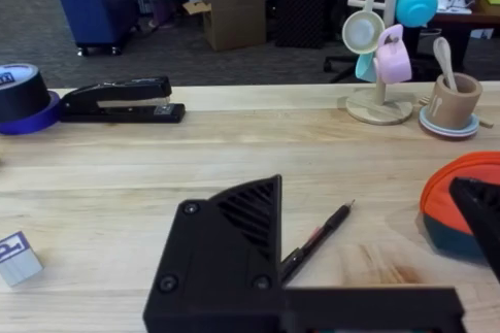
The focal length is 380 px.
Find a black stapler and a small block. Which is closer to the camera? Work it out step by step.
Black stapler: at (122, 101), depth ≈ 55.2 cm
Small block: at (12, 258), depth ≈ 33.0 cm
Comparison: 33.0 < 55.2
Closer: small block
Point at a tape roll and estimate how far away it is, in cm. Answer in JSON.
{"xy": [7, 94], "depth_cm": 50.9}
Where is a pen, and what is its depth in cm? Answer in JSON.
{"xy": [317, 243], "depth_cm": 36.7}
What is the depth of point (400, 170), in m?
0.466
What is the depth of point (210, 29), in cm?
315.0
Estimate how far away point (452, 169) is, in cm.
33.9
